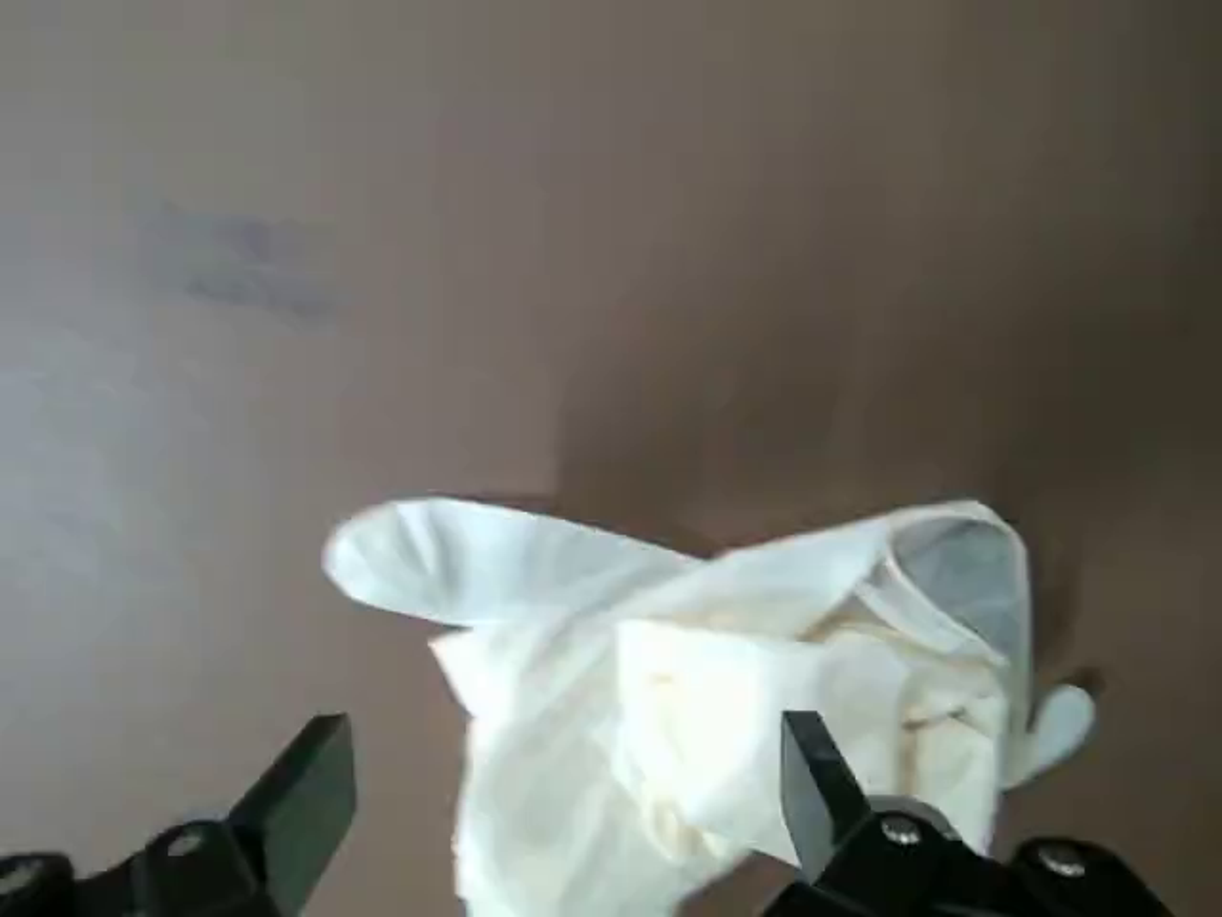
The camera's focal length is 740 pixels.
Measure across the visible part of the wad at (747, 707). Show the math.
True size ≈ 16.6 cm
Endpoints: (464, 707), (1095, 707)
Apparent size = 1095 - 464 = 631 px
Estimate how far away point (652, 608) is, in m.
0.178
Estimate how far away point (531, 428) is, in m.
0.170
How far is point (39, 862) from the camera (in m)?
0.095
